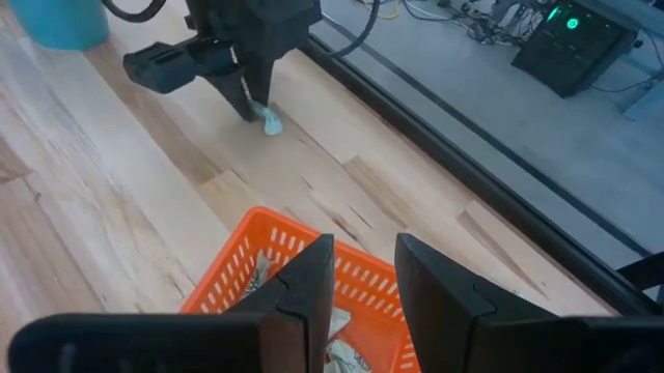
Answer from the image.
Question: whats closer to the camera the spot at x=471, y=87 or the spot at x=547, y=179
Format: JSON
Answer: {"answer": "spot at x=547, y=179"}

Question: Estimate the distance from the camera to the spot at x=280, y=249. (Unit: millimeters) Roughly is fine. Format: JSON
Answer: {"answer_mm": 247}

Question: How far off is the spot at x=308, y=153 from whoever took this picture? (Unit: millimeters) Roughly is fine. Format: JSON
Answer: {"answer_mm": 346}

Question: Tell me which of the spot at x=245, y=333 and the spot at x=78, y=165 is more distant from the lens. Format: JSON
Answer: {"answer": "spot at x=78, y=165"}

Question: Guess how far the spot at x=206, y=136 is from the lens. (Unit: millimeters) Roughly is fine. Format: JSON
Answer: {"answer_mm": 331}

